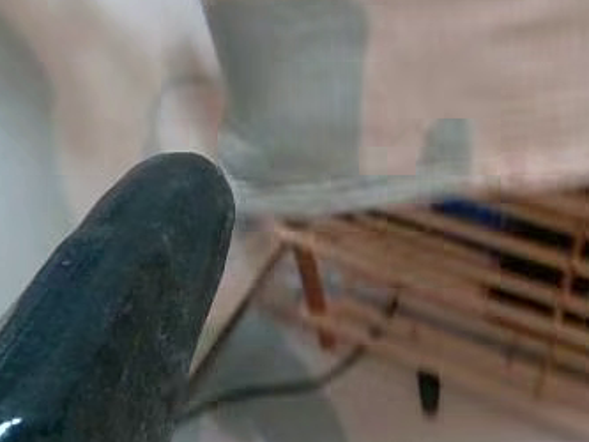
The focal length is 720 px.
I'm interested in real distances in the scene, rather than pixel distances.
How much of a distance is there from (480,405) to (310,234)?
304 millimetres

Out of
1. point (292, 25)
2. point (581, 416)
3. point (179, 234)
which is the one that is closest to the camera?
point (179, 234)

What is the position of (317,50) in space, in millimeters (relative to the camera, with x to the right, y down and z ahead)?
(7, -55, 226)

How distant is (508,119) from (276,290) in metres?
0.754

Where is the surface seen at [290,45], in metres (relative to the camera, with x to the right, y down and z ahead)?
(-0.001, -0.056, 0.226)

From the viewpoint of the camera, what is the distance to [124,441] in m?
0.072

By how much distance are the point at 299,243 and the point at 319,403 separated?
23.2 centimetres

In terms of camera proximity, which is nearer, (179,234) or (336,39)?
(179,234)

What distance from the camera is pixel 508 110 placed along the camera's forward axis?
226 mm

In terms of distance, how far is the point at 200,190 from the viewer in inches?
3.75

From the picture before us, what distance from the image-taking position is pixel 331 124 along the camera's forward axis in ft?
0.795

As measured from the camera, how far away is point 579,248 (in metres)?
0.637

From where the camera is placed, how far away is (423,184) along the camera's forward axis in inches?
9.67

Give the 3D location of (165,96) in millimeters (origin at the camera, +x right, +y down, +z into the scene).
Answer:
(-120, -118, 684)

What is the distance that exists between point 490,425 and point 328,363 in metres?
0.209

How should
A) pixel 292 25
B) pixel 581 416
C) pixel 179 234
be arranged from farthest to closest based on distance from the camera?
pixel 581 416
pixel 292 25
pixel 179 234

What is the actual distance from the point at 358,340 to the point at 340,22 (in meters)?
0.705

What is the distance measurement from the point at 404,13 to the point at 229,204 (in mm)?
131

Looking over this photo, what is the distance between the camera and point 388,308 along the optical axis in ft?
2.965

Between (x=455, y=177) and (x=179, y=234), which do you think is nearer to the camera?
(x=179, y=234)

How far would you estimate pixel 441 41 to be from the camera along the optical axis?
21.7 centimetres

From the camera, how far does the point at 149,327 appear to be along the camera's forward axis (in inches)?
3.01
